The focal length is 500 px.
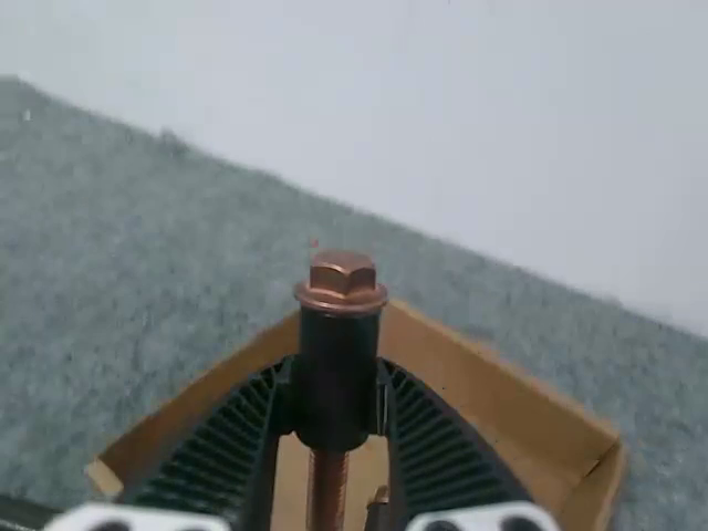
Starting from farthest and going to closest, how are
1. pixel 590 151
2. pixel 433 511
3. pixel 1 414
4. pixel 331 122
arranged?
pixel 331 122
pixel 590 151
pixel 1 414
pixel 433 511

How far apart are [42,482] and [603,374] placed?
33.5cm

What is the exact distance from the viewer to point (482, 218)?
1.373ft

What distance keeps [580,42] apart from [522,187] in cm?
10.7

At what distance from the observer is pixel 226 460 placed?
0.087m

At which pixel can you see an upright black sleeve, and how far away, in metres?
(333,349), 0.110 metres

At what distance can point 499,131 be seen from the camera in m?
0.374

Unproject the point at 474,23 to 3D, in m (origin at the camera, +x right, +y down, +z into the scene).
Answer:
(0.075, -0.166, 0.343)

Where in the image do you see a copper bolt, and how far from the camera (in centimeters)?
(340, 283), 10.9 centimeters

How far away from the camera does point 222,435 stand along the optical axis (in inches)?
3.63

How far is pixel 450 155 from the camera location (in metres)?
0.400

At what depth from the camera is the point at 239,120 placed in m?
0.472

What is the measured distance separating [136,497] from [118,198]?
40.0cm

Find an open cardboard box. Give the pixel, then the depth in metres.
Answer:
(469, 381), 0.280 metres

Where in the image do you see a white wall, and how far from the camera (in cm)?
(441, 110), 38.3 cm

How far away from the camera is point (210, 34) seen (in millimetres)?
436

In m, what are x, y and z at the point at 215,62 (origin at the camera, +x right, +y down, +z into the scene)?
(-0.134, -0.182, 0.449)

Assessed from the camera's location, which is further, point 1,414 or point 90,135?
point 90,135

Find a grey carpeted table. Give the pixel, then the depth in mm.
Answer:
(110, 221), 398 mm

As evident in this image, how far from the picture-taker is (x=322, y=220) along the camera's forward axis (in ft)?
1.456

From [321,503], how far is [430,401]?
0.049 m

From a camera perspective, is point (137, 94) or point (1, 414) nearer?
point (1, 414)
